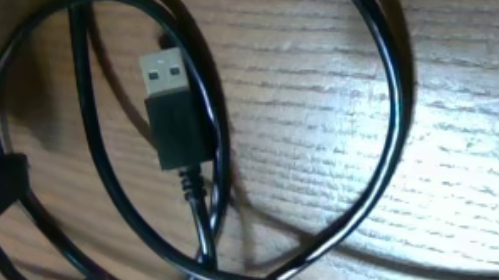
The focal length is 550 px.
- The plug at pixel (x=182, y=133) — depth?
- The plug at pixel (x=182, y=133) lies at roughly 15.7 cm from the camera.
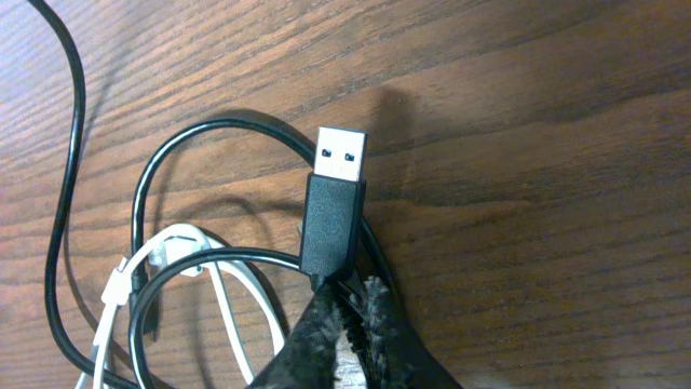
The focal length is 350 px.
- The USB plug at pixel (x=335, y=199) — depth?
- The USB plug at pixel (x=335, y=199) lies at roughly 9.0 cm from the camera.
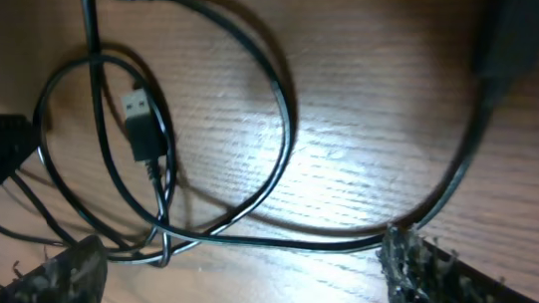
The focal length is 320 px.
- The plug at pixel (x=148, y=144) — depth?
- The plug at pixel (x=148, y=144) lies at roughly 15.7 cm from the camera.
